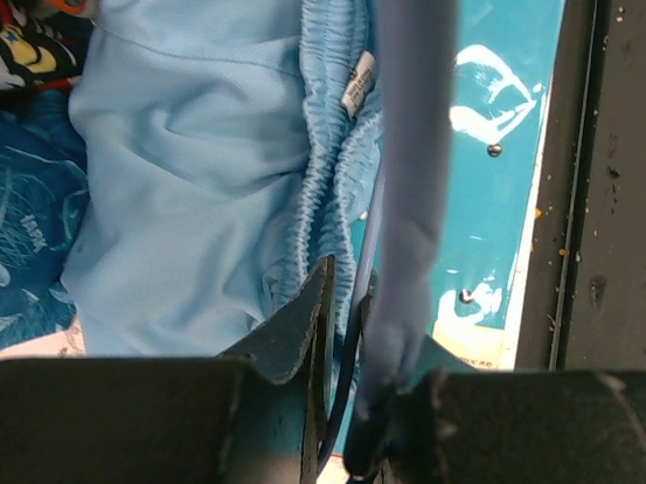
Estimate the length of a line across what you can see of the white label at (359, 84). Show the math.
Actual span ~ 3.0 cm
Edge pixels: (347, 110), (373, 57)
Apparent span = sqrt((373 - 347)**2 + (110 - 57)**2) = 59 px
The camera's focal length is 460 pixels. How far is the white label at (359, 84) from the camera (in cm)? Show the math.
Distance from the camera = focal length * actual span / apparent span = 460 * 3.0 / 59 = 23.4 cm
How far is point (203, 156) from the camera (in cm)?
22.1
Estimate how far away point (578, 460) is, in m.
0.030
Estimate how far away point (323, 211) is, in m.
0.214
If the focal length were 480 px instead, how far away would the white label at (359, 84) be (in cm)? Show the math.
Distance from the camera = focal length * actual span / apparent span = 480 * 3.0 / 59 = 24.4 cm
